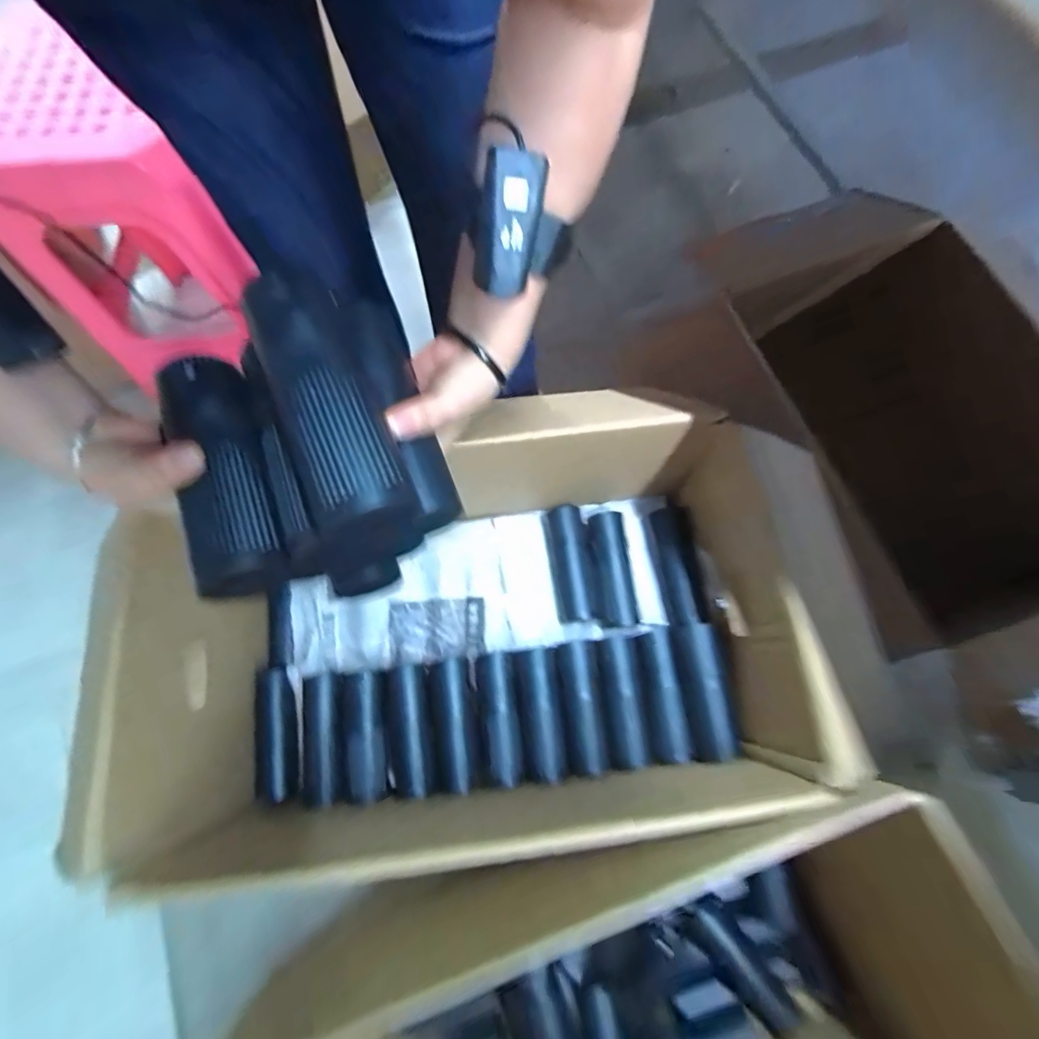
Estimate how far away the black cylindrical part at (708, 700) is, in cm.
62.8
